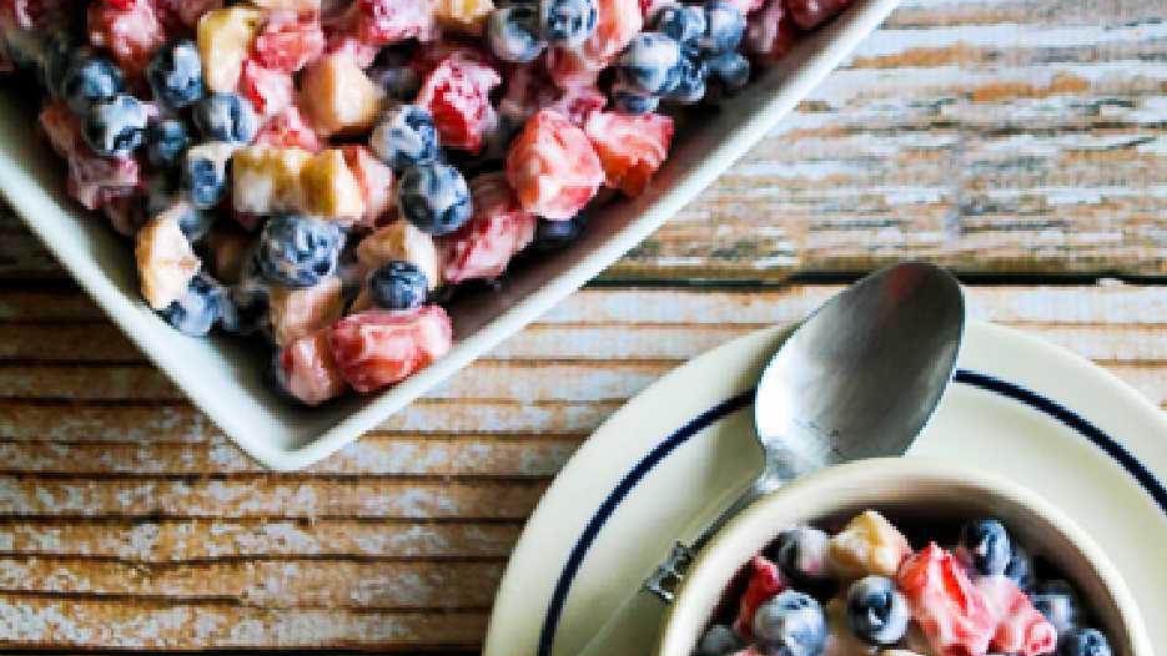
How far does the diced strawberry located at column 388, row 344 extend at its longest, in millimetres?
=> About 25 millimetres
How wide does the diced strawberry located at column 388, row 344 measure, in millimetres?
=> About 15 millimetres
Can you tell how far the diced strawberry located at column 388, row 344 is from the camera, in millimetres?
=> About 545 millimetres
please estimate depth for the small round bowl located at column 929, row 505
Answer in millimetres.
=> About 541 millimetres
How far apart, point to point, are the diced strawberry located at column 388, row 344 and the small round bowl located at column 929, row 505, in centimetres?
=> About 11.6 centimetres
